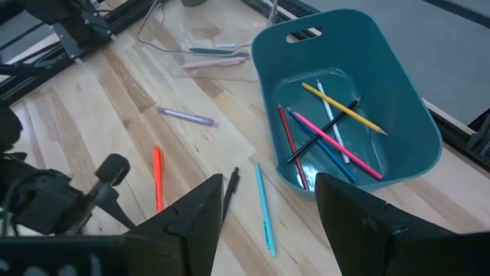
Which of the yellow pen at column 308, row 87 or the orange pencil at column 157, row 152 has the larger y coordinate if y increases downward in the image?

The orange pencil

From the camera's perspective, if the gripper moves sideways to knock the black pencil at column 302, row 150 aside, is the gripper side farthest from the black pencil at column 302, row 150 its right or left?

Left

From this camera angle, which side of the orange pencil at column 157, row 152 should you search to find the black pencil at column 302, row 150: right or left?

Right

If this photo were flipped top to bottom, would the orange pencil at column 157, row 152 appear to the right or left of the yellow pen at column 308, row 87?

Left

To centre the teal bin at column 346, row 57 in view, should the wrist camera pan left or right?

Right

